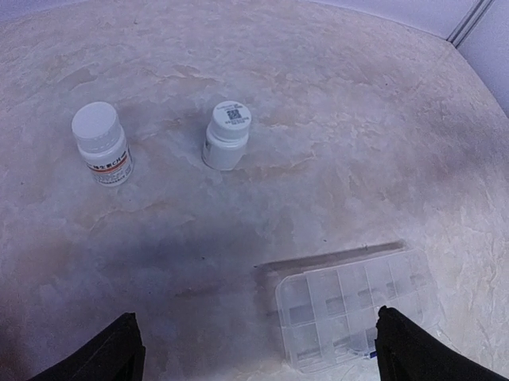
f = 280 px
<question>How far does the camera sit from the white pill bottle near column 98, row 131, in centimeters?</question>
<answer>~14.1 centimeters</answer>
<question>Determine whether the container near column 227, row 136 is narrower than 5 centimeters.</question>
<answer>yes</answer>
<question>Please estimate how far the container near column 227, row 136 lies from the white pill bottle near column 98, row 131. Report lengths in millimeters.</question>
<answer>~81 millimeters</answer>
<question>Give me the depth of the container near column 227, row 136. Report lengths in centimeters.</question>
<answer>~17.8 centimeters</answer>
